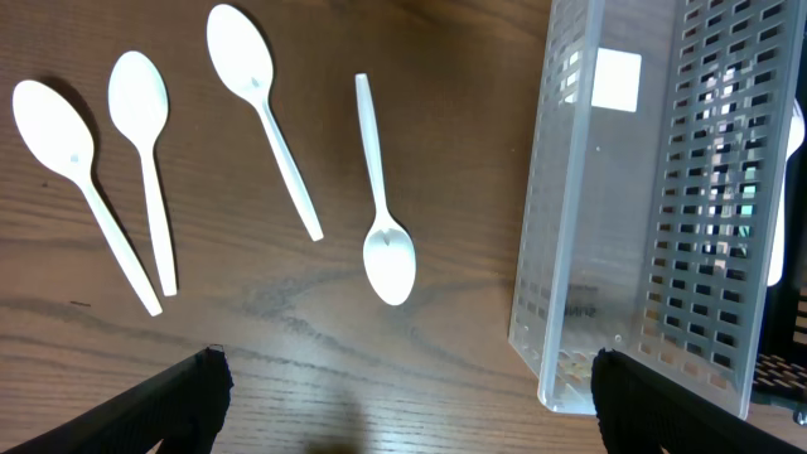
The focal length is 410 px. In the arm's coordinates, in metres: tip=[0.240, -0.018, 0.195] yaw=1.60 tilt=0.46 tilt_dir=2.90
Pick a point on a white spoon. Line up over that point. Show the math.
White spoon: pixel (391, 266)
Where the gripper would land: (368, 270)
Error right in the picture ≈ 0.017 m
Error up in the picture ≈ 0.004 m
Picture right, in the arm's axes = (cos(yaw), sin(yaw)) = (cos(1.60), sin(1.60)) = (-0.029, 1.000)
Picture up, in the arm's axes = (-sin(yaw), cos(yaw)) = (-1.000, -0.029)
Move = error right · picture right + error up · picture up = 0.017 · (-0.029, 1.000) + 0.004 · (-1.000, -0.029) = (-0.004, 0.017) m
Goal = tip + move = (0.240, -0.018) + (-0.004, 0.017) = (0.236, -0.001) m
Length of the move = √((-0.004)² + 0.017²) = 0.017 m
Lined up to begin with (within 0.02 m)? 0.017 < 0.02, so yes
